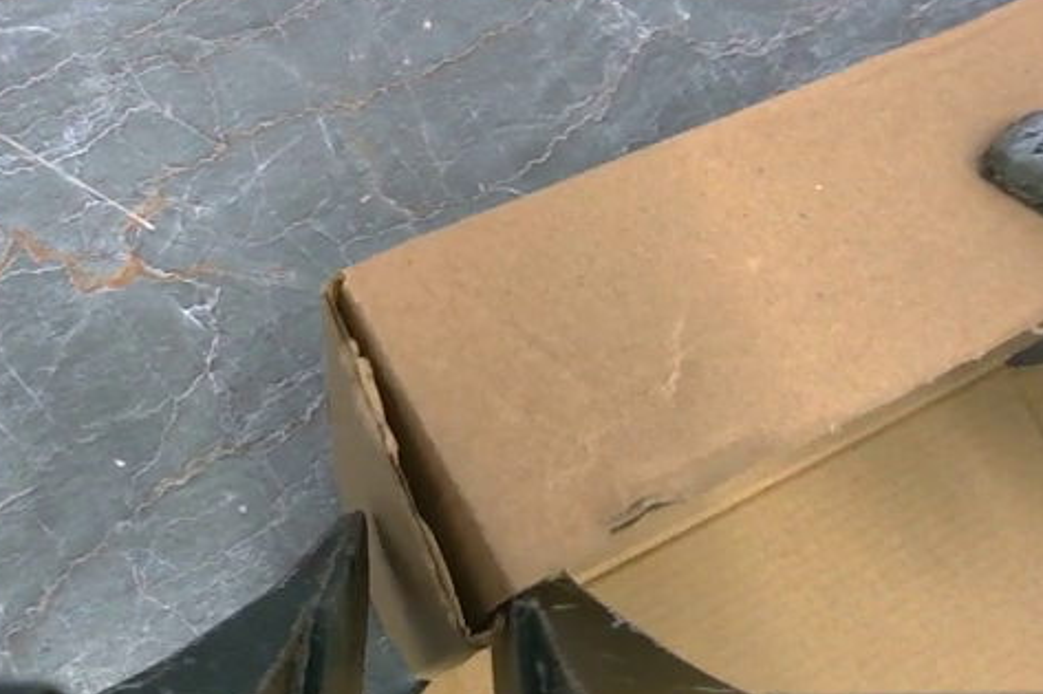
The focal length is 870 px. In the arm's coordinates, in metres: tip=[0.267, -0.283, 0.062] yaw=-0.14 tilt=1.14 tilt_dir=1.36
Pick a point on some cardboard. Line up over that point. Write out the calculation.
Cardboard: at (614, 364)
Where the gripper would land: (425, 540)
Gap right in the image ≈ 0.020 m
Gap up in the image ≈ 0.018 m
Image right, in the arm's axes = (cos(yaw), sin(yaw)) = (cos(-0.14), sin(-0.14)) = (0.990, -0.140)
Image up, in the arm's axes = (-sin(yaw), cos(yaw)) = (0.140, 0.990)
Move = gap right × image right + gap up × image up = 0.020 × (0.990, -0.140) + 0.018 × (0.140, 0.990) = (0.022, 0.015) m
Goal = tip + move = (0.267, -0.283) + (0.022, 0.015) = (0.289, -0.268) m
Length of the move = √(0.022² + 0.015²) = 0.027 m
Lined up to begin with (within 0.02 m)? 0.027 ≥ 0.02, so no
